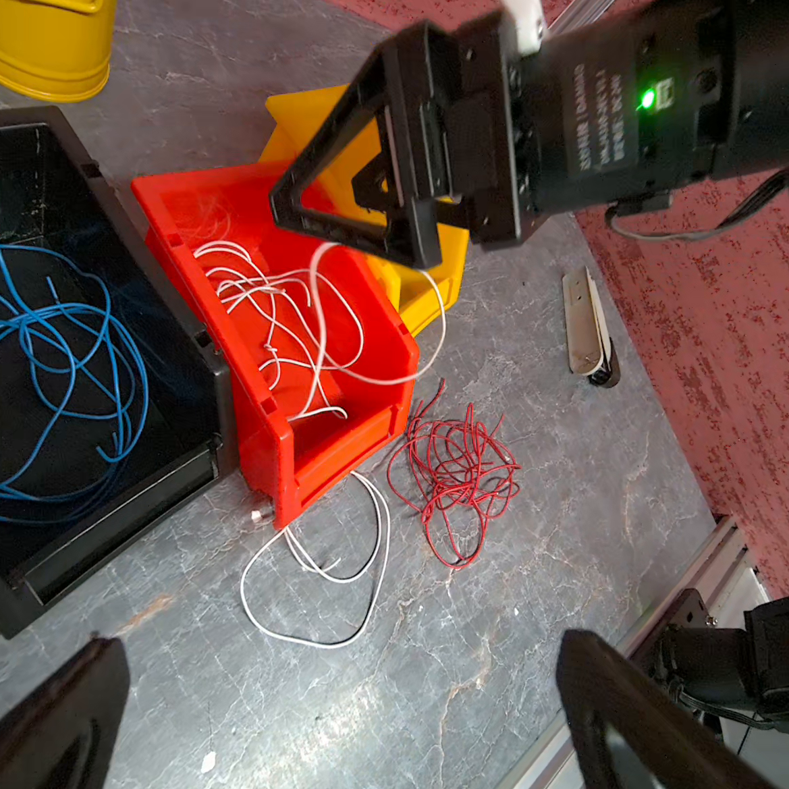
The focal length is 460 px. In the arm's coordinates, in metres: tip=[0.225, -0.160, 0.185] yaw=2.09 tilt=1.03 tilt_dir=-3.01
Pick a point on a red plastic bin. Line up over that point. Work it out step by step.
Red plastic bin: pixel (192, 194)
Where the gripper would land: (155, 640)
Gap right in the picture: about -0.031 m, ignoring height (the point only appears right of the landing spot because of the viewpoint)
Gap up in the picture: about 0.201 m
Picture right, in the arm's axes = (cos(yaw), sin(yaw)) = (cos(2.09), sin(2.09)) = (-0.496, 0.868)
Picture up, in the arm's axes = (-sin(yaw), cos(yaw)) = (-0.868, -0.496)
Move = gap right * picture right + gap up * picture up = -0.031 * (-0.496, 0.868) + 0.201 * (-0.868, -0.496) = (-0.159, -0.127) m
Goal = tip + move = (0.225, -0.160) + (-0.159, -0.127) = (0.066, -0.287) m
Length of the move = sqrt((-0.159)^2 + (-0.127)^2) = 0.203 m
Lined up already (within 0.02 m)? 0.203 >= 0.02, so no
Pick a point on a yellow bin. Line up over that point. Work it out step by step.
Yellow bin: pixel (39, 42)
Where the gripper would land: (155, 640)
Gap right in the picture: about -0.123 m
Gap up in the picture: about 0.294 m
Picture right, in the arm's axes = (cos(yaw), sin(yaw)) = (cos(2.09), sin(2.09)) = (-0.496, 0.868)
Picture up, in the arm's axes = (-sin(yaw), cos(yaw)) = (-0.868, -0.496)
Move = gap right * picture right + gap up * picture up = -0.123 * (-0.496, 0.868) + 0.294 * (-0.868, -0.496) = (-0.194, -0.253) m
Goal = tip + move = (0.225, -0.160) + (-0.194, -0.253) = (0.031, -0.413) m
Length of the move = sqrt((-0.194)^2 + (-0.253)^2) = 0.319 m
Lined up already (within 0.02 m)? 0.319 >= 0.02, so no
